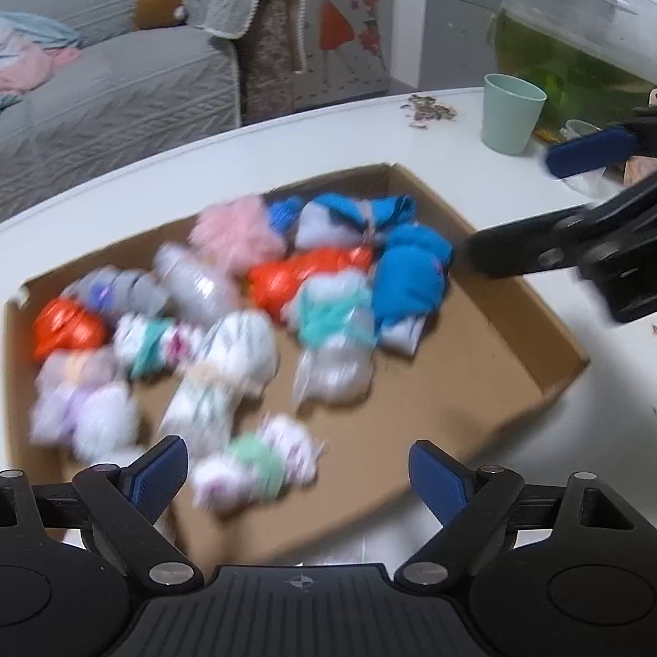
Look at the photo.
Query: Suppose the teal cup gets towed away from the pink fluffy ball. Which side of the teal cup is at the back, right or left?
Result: left
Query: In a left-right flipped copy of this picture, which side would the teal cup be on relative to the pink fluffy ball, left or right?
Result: left
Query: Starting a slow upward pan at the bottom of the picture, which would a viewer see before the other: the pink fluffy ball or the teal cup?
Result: the pink fluffy ball
